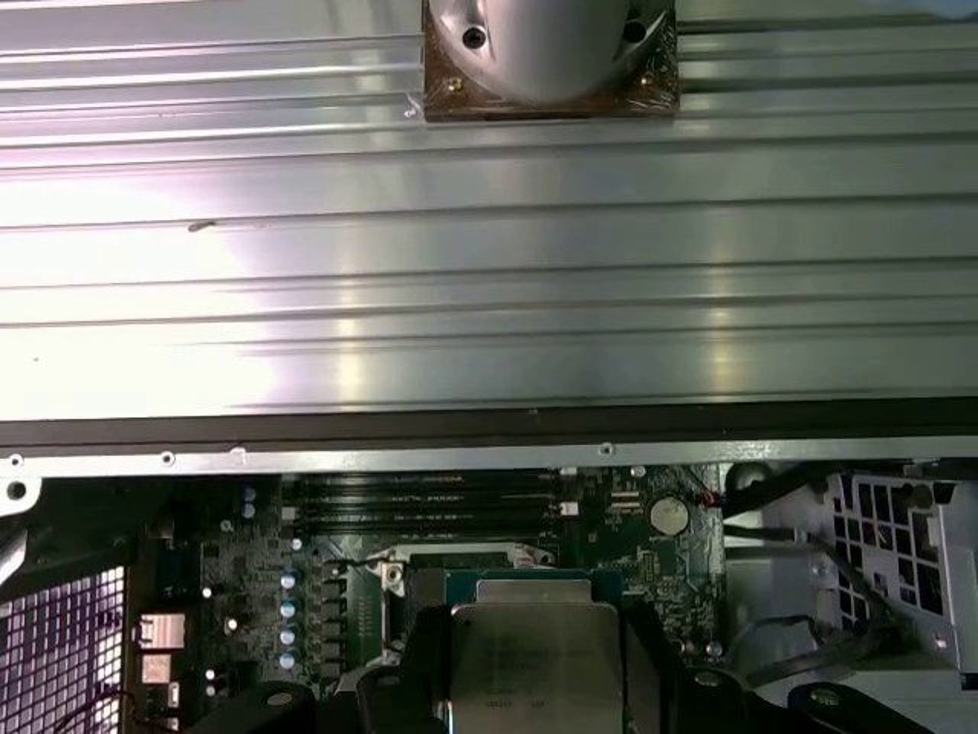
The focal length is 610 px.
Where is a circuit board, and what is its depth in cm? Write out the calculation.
Position in the image: (297, 607)
Endpoints: (206, 596), (722, 547)
Size in pixels = √((722 - 206)² + (596 - 547)²) = 518 px
Real size ≈ 28.1 cm
Distance from the camera = focal length × real size / size in pixels = 610 × 28.1 / 518 = 33.1 cm
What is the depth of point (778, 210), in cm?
37.0
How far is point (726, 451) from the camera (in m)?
0.18
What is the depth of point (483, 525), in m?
0.33
